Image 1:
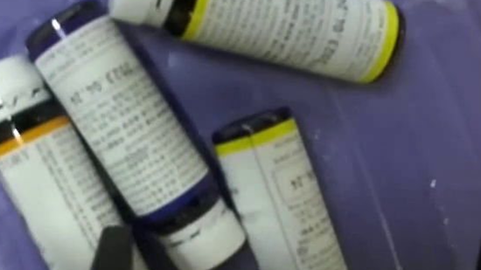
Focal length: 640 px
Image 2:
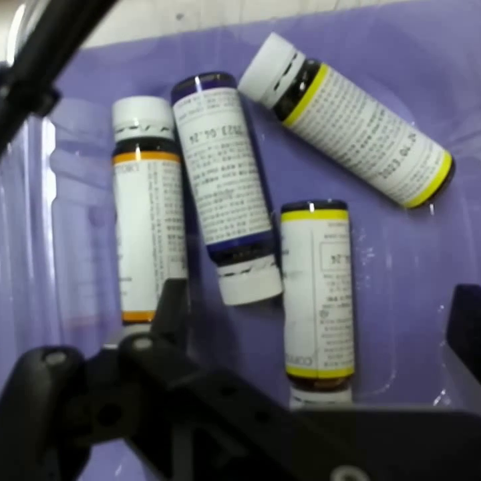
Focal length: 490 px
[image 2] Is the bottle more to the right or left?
right

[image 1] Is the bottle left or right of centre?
left

